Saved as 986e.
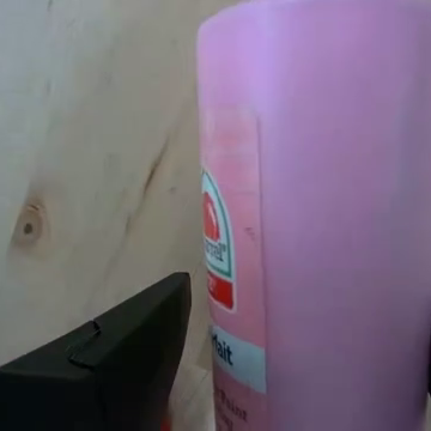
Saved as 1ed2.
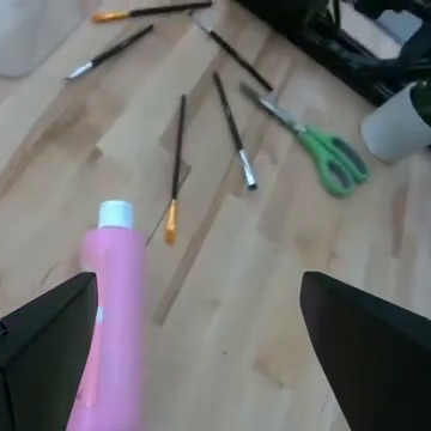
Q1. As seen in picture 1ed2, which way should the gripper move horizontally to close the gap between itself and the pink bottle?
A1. left

